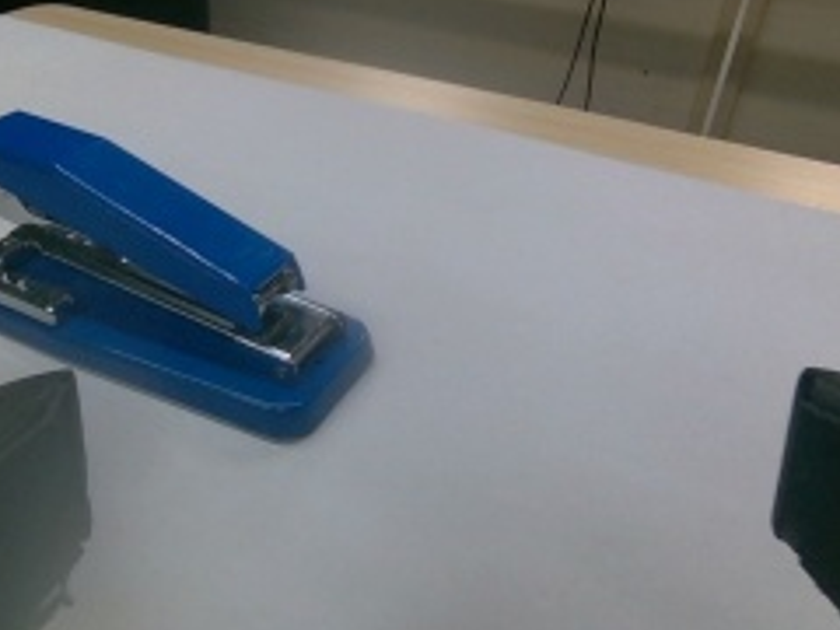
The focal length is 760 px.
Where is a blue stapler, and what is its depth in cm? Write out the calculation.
Pixel: (131, 281)
Edge pixels: (113, 376), (192, 189)
Apparent size = sqrt((192 - 113)^2 + (376 - 189)^2) = 203 px
True size: about 6.0 cm
Depth = focal length * true size / apparent size = 760 * 6.0 / 203 = 22.5 cm
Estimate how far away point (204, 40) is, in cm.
53.9
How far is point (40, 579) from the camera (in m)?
0.079
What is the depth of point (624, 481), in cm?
19.9
